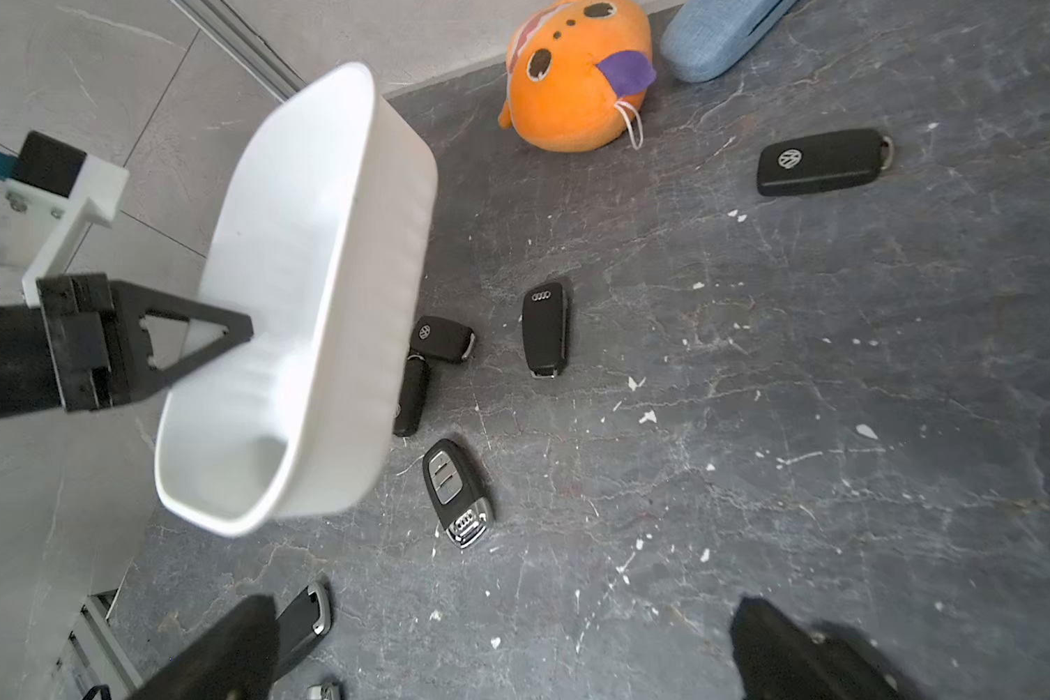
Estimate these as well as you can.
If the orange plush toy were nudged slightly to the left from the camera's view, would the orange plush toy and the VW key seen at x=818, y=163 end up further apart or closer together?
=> further apart
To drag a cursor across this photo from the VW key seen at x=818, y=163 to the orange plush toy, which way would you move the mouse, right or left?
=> left
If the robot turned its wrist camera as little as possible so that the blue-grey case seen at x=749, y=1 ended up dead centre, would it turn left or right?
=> right
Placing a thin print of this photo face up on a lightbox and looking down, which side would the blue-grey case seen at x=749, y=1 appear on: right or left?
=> right
